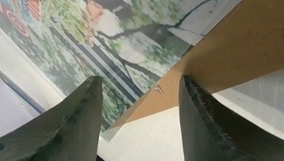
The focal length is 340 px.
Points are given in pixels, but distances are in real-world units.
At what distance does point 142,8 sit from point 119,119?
0.159m

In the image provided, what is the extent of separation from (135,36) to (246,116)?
2.48 inches

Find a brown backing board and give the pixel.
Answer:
[251, 46]

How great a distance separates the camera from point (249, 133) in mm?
85

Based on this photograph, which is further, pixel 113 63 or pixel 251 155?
pixel 113 63

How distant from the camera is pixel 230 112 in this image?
10.0 centimetres

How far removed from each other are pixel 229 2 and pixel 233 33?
0.039 ft

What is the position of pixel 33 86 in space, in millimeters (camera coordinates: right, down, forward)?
(-159, 8, 506)

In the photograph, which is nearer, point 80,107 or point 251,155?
point 251,155

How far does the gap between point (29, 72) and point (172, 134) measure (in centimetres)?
26.5

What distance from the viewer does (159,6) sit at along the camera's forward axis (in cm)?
13.2

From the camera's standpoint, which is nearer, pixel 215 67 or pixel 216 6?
pixel 216 6

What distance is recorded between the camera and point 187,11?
12.1cm

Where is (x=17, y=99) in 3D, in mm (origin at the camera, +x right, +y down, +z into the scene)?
(-278, 41, 774)

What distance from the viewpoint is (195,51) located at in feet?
0.445

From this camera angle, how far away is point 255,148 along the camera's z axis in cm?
7.3

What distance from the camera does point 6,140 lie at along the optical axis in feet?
0.269

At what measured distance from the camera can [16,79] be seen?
1.856 ft
